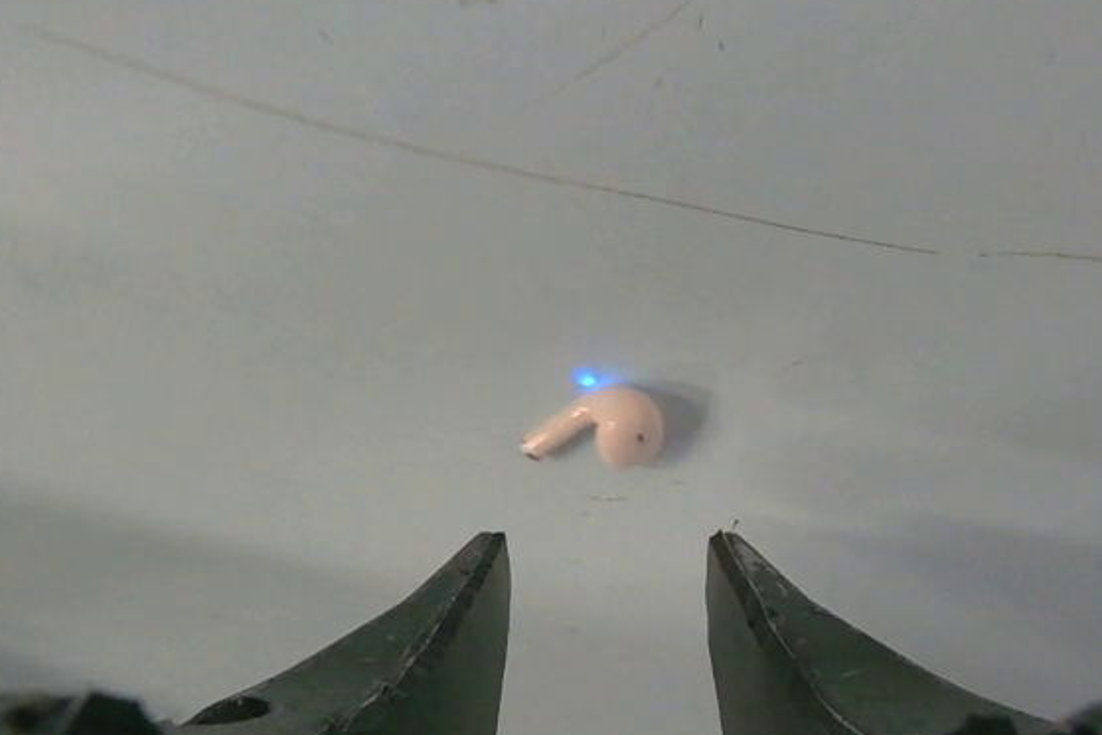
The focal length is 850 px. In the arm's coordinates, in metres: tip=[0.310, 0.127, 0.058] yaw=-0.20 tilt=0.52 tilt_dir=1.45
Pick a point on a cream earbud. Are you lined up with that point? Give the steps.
Cream earbud: pixel (617, 408)
Spot straight below the gripper: (615, 454)
Gap right in the image: about 0.001 m
Gap up in the image: about 0.010 m
Image right, in the arm's axes = (cos(yaw), sin(yaw)) = (cos(-0.20), sin(-0.20)) = (0.980, -0.199)
Image up, in the arm's axes = (-sin(yaw), cos(yaw)) = (0.199, 0.980)
Move = gap right * image right + gap up * image up = 0.001 * (0.980, -0.199) + 0.010 * (0.199, 0.980) = (0.003, 0.010) m
Goal = tip + move = (0.310, 0.127) + (0.003, 0.010) = (0.313, 0.137) m
Distance to move = sqrt(0.003^2 + 0.010^2) = 0.010 m
Lined up (within 0.02 m)? 0.010 < 0.02, so yes
